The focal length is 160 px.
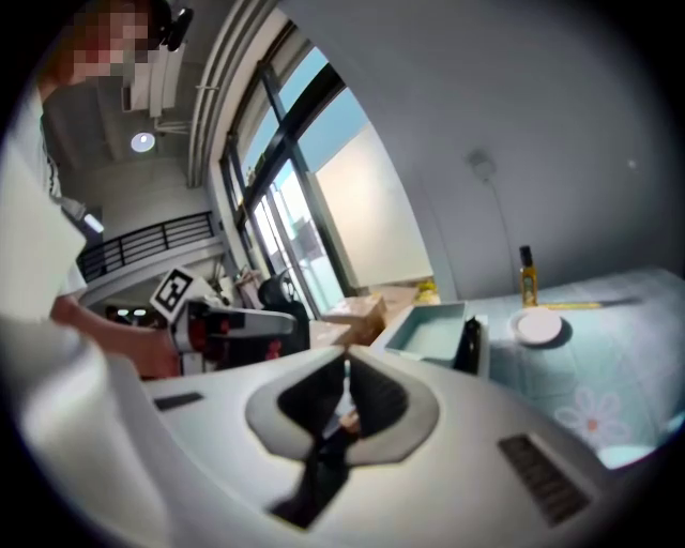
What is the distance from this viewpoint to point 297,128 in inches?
50.59

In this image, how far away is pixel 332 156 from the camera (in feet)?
4.00

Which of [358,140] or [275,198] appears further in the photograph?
[275,198]

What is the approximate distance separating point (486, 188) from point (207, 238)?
18.491 feet

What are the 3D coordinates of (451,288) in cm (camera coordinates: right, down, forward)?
(55.9, 9.0, 75.1)

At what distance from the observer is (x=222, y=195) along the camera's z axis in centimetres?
317.7

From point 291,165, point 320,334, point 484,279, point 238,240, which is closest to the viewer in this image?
point 484,279

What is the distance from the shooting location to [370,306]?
1.15 metres

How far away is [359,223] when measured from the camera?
1319 millimetres

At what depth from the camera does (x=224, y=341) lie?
15.9 centimetres

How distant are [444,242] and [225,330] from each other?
0.86m

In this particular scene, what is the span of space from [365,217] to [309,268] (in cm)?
103.5

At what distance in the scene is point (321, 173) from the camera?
1369 millimetres

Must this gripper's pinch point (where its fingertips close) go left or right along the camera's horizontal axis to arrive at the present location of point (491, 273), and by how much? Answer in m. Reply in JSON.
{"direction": "right", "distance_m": 0.695}

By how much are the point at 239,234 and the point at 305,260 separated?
2.54 m

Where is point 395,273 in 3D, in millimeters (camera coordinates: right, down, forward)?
(414, 18, 1260)

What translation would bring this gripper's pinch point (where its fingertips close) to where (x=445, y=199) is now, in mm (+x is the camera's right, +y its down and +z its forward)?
(480, -386, 536)

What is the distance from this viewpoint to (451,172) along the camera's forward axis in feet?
1.92

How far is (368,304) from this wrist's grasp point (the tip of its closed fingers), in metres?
1.13

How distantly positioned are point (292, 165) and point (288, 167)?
16.6cm

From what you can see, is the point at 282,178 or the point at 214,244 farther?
the point at 214,244

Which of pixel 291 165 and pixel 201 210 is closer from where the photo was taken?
pixel 291 165

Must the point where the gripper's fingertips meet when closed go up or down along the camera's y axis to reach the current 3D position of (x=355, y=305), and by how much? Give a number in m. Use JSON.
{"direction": "down", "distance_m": 0.223}

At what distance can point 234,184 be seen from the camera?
2.92 m

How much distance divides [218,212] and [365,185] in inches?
152.95

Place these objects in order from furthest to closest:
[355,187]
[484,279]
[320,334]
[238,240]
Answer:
[238,240] → [355,187] → [320,334] → [484,279]

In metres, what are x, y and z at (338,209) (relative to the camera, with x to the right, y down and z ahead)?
(-0.045, -0.560, 1.403)
